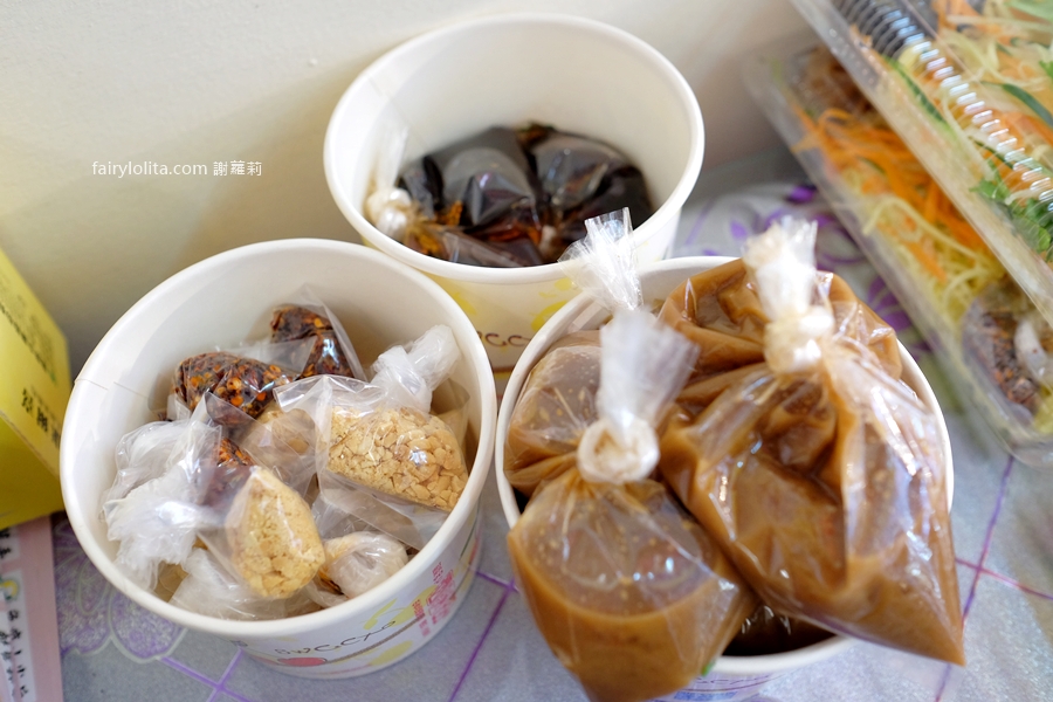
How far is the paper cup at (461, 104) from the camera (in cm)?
42.4
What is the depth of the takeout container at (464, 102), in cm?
42.4
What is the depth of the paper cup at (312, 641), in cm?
36.5
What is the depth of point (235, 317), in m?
0.316
